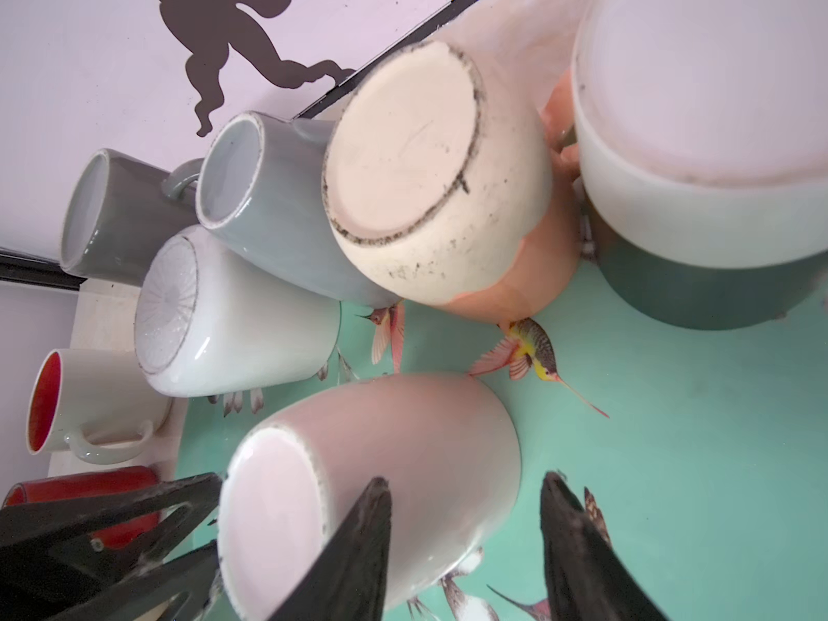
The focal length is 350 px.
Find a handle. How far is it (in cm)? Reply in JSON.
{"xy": [185, 173], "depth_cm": 22.1}
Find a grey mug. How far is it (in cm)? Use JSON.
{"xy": [130, 210], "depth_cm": 20.9}
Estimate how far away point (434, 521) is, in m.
0.119
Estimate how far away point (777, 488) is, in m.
0.127
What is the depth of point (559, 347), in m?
0.175
